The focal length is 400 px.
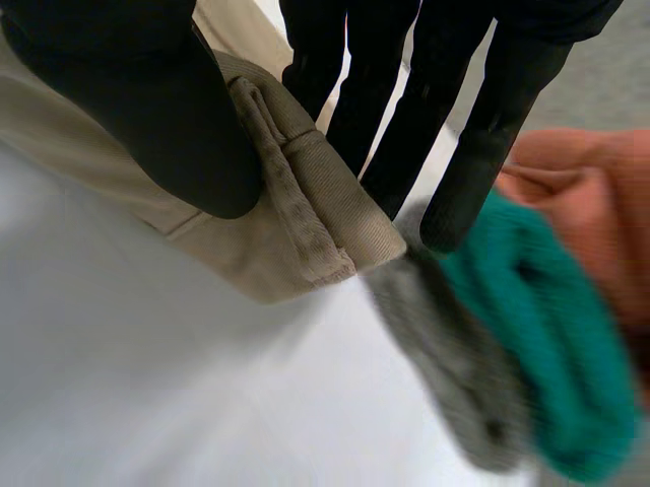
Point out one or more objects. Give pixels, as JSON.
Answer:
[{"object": "trousers", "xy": [306, 213]}]

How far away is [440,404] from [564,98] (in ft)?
1.542

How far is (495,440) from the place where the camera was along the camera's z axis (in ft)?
0.803

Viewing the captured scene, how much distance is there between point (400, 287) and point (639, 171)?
13.2cm

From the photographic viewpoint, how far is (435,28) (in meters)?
0.114

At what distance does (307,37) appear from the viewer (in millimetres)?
125

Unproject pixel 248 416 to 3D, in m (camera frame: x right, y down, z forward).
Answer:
(-0.031, 0.075, 0.170)

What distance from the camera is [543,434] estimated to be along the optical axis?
0.747 feet

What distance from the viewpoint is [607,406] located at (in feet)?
0.657

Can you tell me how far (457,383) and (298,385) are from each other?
115 mm

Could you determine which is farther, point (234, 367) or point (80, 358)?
point (234, 367)

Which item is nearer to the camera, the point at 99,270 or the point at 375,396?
the point at 99,270

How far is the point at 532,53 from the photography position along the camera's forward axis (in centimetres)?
10.3

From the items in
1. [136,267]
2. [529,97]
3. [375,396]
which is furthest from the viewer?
[375,396]

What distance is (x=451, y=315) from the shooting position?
0.812ft

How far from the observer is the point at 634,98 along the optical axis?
1.627 ft

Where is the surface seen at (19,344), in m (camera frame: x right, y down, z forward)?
(-0.098, 0.034, 0.128)

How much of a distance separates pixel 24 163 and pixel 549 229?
0.225 m
